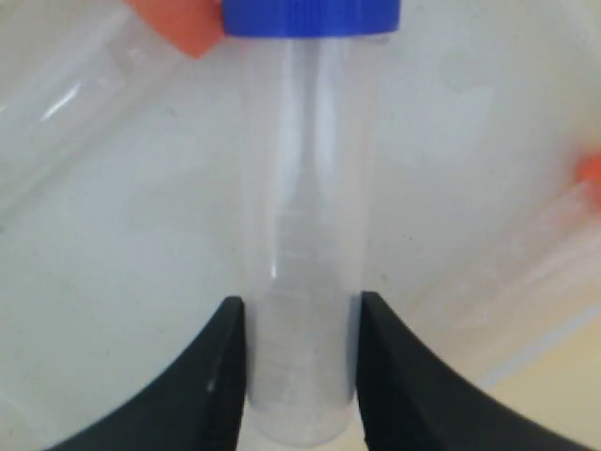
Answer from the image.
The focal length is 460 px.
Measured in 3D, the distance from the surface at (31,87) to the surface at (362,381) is 11.0cm.
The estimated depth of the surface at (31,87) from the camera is 12.2cm.
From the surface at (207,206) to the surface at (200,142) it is 1.9cm.
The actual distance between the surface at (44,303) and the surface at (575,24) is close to 16.9cm.
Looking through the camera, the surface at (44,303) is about 14.3cm away.
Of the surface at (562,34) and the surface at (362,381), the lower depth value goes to the surface at (362,381).
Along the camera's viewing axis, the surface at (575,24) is 12.0cm out.
